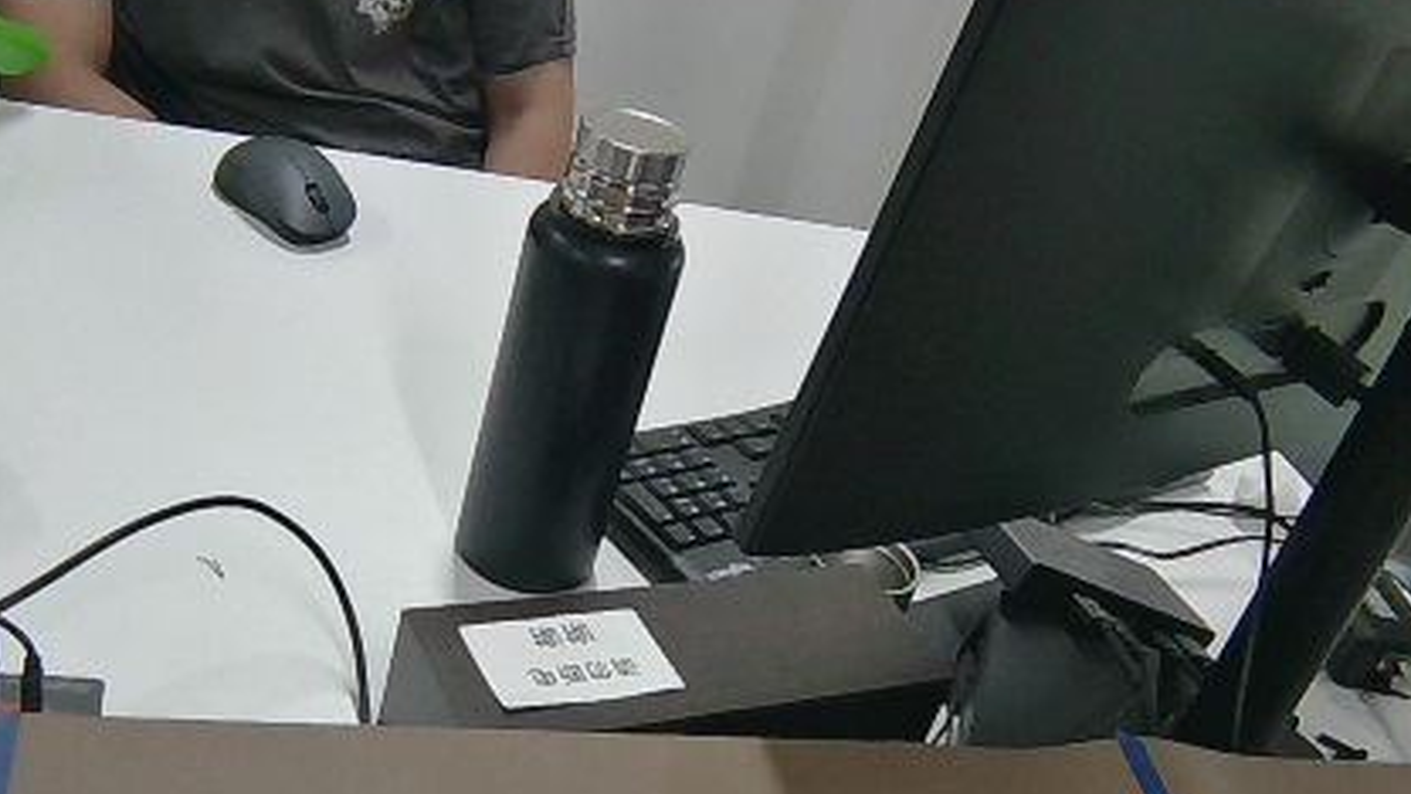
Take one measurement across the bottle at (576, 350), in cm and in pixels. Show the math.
Actual span ~ 6.7 cm
Edge pixels: (502, 332), (650, 369)
Span in the image = sqrt((650 - 502)**2 + (369 - 332)**2) = 153 px
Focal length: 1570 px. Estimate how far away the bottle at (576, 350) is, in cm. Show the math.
Distance = focal length * actual span / span in the image = 1570 * 6.7 / 153 = 68.8 cm
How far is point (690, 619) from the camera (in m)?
0.658
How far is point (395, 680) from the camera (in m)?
0.628
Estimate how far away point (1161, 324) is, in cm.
62.2
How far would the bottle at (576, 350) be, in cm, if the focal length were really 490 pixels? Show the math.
Distance = focal length * actual span / span in the image = 490 * 6.7 / 153 = 21.5 cm
